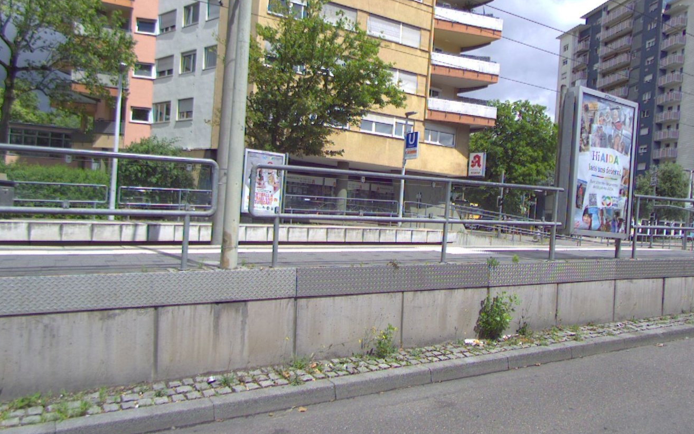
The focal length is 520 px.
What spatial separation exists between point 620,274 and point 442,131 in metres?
28.9

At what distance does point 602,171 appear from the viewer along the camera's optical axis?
705cm

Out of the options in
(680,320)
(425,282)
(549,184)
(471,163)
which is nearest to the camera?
(425,282)

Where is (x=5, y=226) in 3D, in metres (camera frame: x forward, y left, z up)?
(11.05, 7.18, -0.19)

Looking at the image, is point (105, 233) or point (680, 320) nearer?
point (680, 320)

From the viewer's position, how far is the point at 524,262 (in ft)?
20.5

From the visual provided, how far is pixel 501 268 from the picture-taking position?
19.5 feet

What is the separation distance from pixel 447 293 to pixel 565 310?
6.67ft

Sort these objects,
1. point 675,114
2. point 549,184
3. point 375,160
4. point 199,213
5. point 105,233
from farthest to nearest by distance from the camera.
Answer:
point 675,114
point 375,160
point 105,233
point 549,184
point 199,213

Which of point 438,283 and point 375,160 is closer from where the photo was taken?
point 438,283

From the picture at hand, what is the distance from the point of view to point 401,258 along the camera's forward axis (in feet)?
19.5

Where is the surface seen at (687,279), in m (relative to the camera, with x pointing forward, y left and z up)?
(8.16, -5.40, -0.95)

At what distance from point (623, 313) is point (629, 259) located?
74 cm

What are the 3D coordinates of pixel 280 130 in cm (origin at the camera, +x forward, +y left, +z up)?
(2472, 313, 394)

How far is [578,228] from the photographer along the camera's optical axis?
22.4 ft

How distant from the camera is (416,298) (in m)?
5.39

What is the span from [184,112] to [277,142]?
10614 millimetres

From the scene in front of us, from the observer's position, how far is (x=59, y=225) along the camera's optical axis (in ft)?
37.8

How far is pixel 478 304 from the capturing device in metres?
5.85

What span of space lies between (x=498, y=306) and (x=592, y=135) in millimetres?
2804

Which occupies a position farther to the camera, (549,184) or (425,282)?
(549,184)

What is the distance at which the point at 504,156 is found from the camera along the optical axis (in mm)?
46302

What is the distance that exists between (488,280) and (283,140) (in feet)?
69.2
